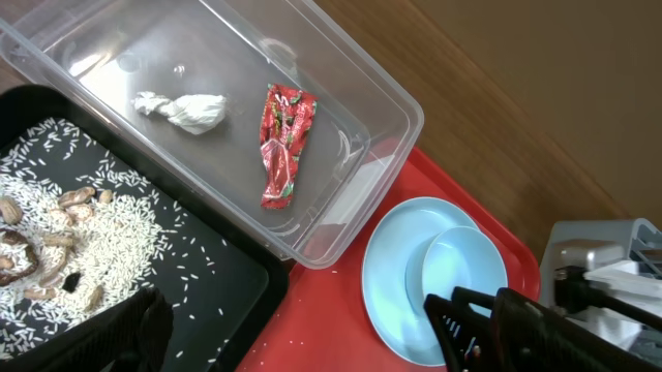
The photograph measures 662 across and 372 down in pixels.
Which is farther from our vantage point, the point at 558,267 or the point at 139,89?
the point at 139,89

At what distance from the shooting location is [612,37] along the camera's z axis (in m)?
0.571

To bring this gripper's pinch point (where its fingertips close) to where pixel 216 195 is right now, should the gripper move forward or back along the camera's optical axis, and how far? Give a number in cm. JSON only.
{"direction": "forward", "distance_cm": 18.7}

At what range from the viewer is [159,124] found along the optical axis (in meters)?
0.321

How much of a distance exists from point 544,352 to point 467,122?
45.5 cm

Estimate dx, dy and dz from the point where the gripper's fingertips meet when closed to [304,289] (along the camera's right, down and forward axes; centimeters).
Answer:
(-2.6, 7.1, 24.5)

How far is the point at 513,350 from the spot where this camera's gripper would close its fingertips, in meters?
0.049

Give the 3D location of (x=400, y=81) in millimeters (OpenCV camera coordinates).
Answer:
(93, -142, 451)

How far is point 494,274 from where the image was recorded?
404 millimetres

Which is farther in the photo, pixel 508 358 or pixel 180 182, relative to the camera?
pixel 180 182

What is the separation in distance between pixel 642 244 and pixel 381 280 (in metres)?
0.375

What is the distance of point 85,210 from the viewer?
0.282m

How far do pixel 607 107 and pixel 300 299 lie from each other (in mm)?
603

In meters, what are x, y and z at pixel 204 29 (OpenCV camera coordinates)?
(-0.137, -0.169, 0.358)

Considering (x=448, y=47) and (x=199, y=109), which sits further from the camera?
(x=448, y=47)

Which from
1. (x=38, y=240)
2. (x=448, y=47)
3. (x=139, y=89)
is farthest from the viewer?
(x=448, y=47)

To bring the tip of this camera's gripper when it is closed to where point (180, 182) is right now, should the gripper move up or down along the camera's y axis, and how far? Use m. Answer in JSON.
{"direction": "up", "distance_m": 0.038}

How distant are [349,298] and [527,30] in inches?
19.69

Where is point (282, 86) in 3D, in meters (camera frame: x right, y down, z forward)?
(-0.053, -0.109, 0.365)

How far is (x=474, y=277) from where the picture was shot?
416 millimetres

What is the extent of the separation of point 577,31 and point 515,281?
16.93 inches

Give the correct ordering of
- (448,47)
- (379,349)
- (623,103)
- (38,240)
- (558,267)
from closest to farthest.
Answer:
(558,267) < (38,240) < (379,349) < (448,47) < (623,103)

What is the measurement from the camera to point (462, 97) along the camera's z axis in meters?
0.489

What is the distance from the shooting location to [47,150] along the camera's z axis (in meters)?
0.282

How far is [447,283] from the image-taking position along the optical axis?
15.92 inches

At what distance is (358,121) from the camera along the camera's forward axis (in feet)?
1.283

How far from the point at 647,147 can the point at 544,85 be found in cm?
23.3
